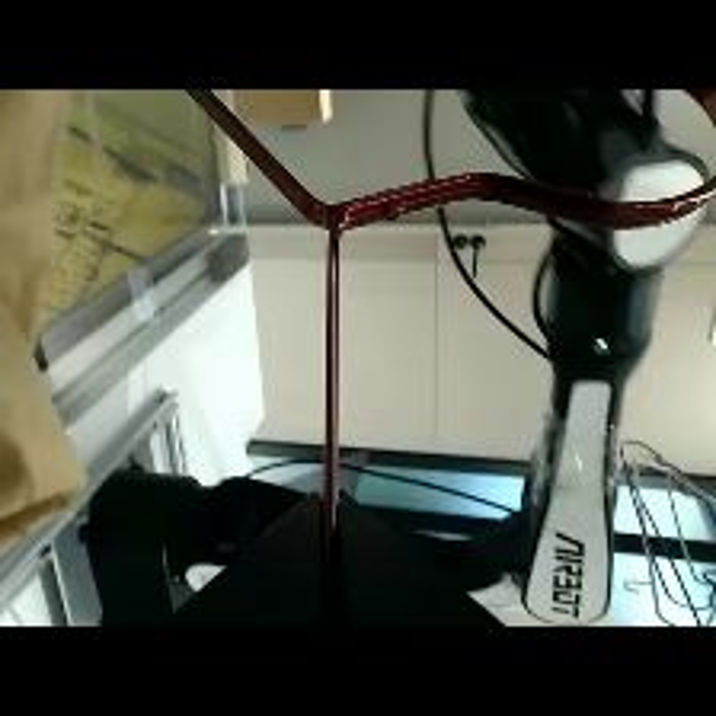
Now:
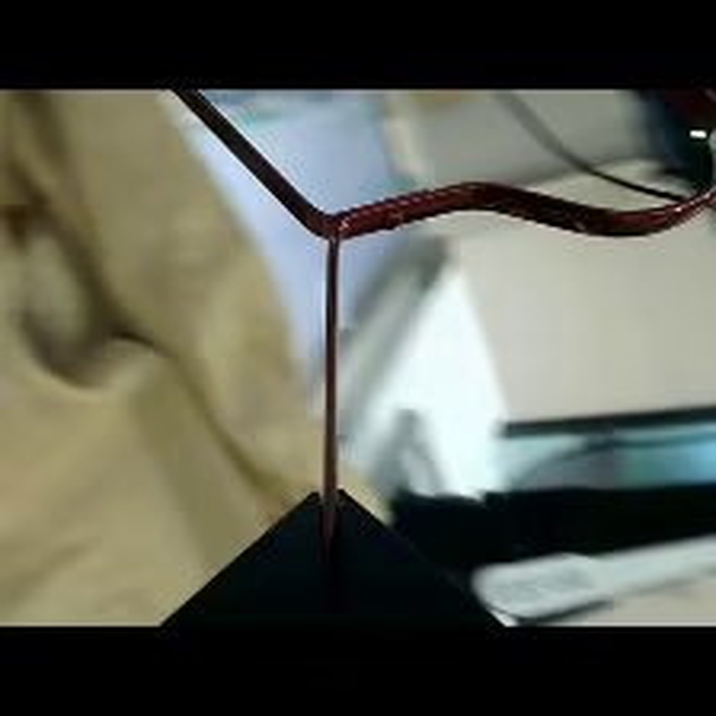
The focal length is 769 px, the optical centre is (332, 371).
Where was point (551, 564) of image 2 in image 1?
hidden
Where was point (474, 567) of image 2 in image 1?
[189, 557]
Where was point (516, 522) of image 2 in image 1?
[239, 518]
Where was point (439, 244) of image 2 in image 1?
[229, 243]
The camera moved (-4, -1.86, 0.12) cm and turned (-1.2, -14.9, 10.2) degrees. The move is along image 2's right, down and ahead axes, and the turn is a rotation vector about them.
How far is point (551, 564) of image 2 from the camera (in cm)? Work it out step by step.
Same point in image 1: hidden, so can't triangulate
Depth: about 60.4 cm
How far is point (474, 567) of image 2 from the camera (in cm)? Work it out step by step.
Same point in image 1: (189, 557)
Lens distortion: small
Without the rotation = (189, 557) rotated by (1.2, 14.9, -10.2) degrees = (423, 543)
Shift in x = 423 - 474 = -51 px
Pixels from centre = 423 - 332 = 91 px
Depth = (focal length * move right - pixels from centre * move ahead) / shift = (769 * (-4) - 91 * 0.12) / (-51) = (-3076 - 10.92) / (-51) = -3086.92 / (-51) = 60.5 cm
